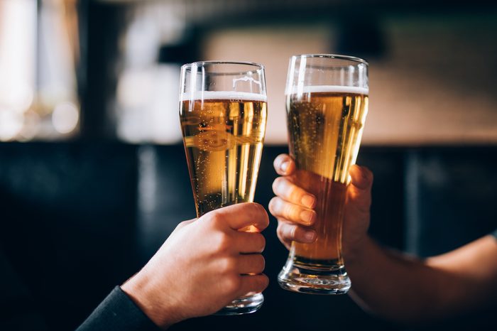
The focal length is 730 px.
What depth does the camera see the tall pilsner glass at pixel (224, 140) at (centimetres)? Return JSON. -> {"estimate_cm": 64.7}
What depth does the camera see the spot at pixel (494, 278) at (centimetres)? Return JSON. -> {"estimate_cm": 94.7}
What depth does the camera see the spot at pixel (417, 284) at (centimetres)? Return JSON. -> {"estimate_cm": 93.2}
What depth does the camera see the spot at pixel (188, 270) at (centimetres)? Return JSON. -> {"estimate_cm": 59.3}
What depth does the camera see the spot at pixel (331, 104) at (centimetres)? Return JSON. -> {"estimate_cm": 67.4}
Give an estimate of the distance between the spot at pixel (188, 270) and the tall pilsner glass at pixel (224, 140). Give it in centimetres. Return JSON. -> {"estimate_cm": 12.3}
